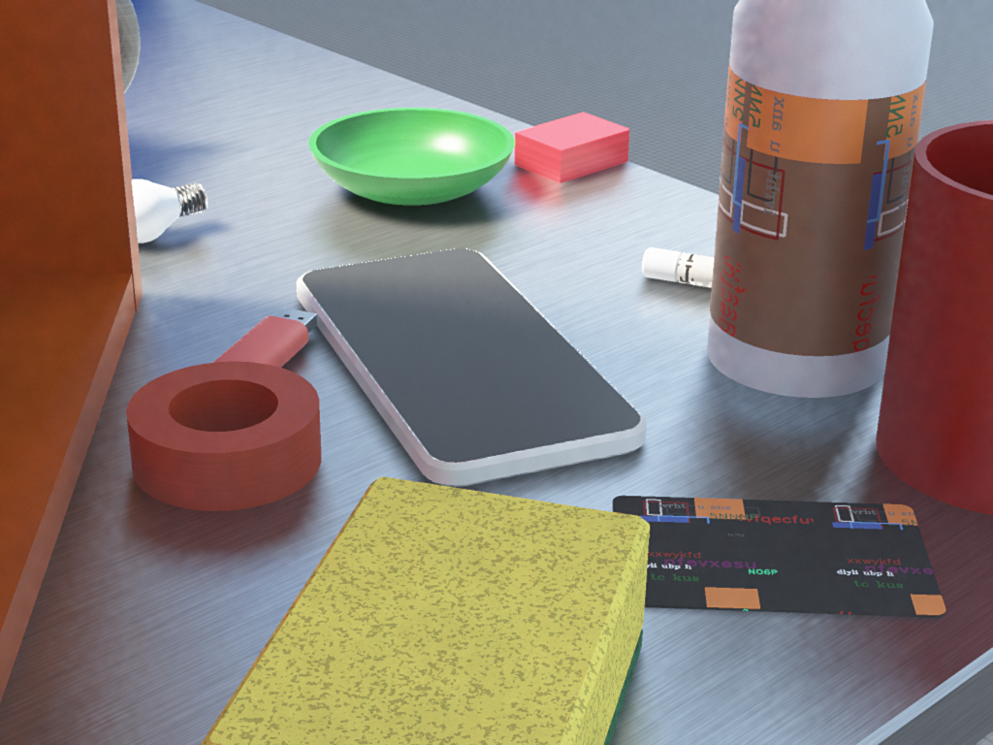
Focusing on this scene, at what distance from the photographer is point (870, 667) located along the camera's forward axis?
1.372 ft

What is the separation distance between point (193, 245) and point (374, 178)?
75 mm

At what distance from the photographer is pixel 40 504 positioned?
1.486 ft

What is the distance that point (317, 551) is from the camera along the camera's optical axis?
461 millimetres

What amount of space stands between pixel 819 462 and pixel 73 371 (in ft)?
0.757

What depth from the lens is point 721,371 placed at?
1.830 ft

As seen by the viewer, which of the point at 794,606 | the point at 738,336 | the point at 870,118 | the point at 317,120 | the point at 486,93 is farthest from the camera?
the point at 486,93

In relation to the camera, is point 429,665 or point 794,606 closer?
point 429,665

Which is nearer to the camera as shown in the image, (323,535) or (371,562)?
(371,562)

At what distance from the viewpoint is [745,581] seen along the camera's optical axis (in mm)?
449

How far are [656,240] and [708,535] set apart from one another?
21.2cm

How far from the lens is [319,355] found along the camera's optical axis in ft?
1.855

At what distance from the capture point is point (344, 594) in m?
0.378

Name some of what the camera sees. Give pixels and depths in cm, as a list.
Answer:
- card [785, 557]: 46.0 cm

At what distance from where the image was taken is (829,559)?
459 millimetres

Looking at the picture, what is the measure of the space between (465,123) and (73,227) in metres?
0.204

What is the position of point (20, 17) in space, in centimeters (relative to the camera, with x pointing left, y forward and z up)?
(15.4, 54.4, 11.4)

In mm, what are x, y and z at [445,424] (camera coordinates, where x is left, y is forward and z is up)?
(15, 508, -16)
